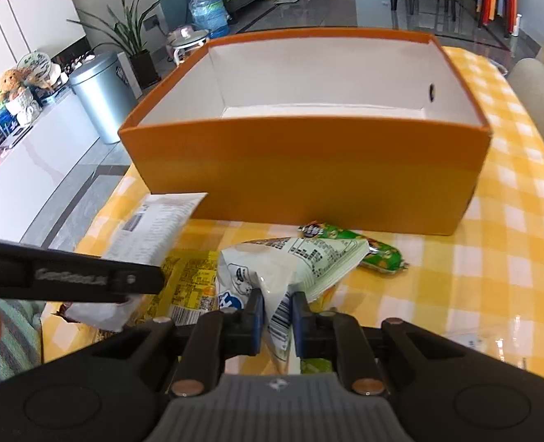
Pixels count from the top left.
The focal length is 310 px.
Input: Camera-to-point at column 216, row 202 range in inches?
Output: Close to 10.7 in.
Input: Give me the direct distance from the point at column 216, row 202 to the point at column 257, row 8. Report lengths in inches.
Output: It's about 122.8 in.
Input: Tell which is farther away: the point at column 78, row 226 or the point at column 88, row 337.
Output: The farther one is the point at column 78, row 226.
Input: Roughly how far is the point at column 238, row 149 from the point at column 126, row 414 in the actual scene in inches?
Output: About 7.6 in, straight-line.
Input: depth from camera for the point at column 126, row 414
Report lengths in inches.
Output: Depth: 1.7 in.
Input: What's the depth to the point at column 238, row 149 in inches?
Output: 8.5 in, roughly.
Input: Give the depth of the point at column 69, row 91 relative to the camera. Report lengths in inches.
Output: 44.2 in or so.
